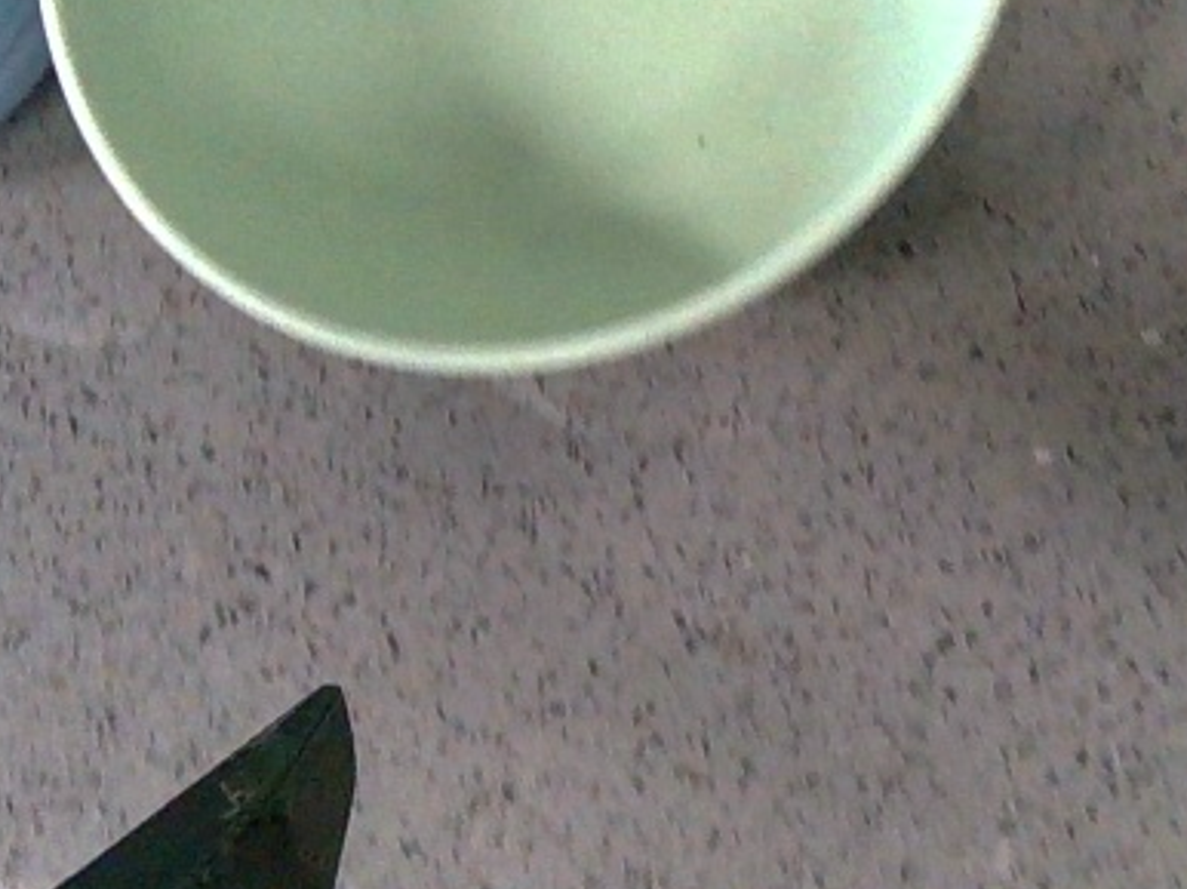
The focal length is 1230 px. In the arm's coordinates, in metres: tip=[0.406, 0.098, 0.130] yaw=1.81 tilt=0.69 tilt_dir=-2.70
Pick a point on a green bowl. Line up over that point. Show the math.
Green bowl: at (530, 1)
Going straight down, the gripper lands at: (875, 679)
Gap right in the picture ≈ -0.060 m
Gap up in the picture ≈ 0.118 m
Picture right, in the arm's axes = (cos(yaw), sin(yaw)) = (cos(1.81), sin(1.81)) = (-0.237, 0.972)
Picture up, in the arm's axes = (-sin(yaw), cos(yaw)) = (-0.972, -0.237)
Move = gap right * picture right + gap up * picture up = -0.060 * (-0.237, 0.972) + 0.118 * (-0.972, -0.237) = (-0.100, -0.086) m
Target = tip + move = (0.406, 0.098) + (-0.100, -0.086) = (0.306, 0.012) m
Length of the move = sqrt((-0.100)^2 + (-0.086)^2) = 0.132 m
Lined up before moving (within 0.02 m)? 0.132 >= 0.02, so no
